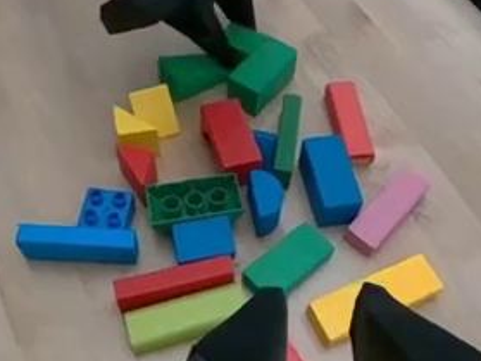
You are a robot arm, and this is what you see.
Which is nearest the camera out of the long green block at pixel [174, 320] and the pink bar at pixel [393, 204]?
The long green block is in front.

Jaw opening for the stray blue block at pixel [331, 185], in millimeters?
My estimate is 35 mm.

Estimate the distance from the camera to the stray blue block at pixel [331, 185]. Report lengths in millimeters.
I'd say 394 mm.

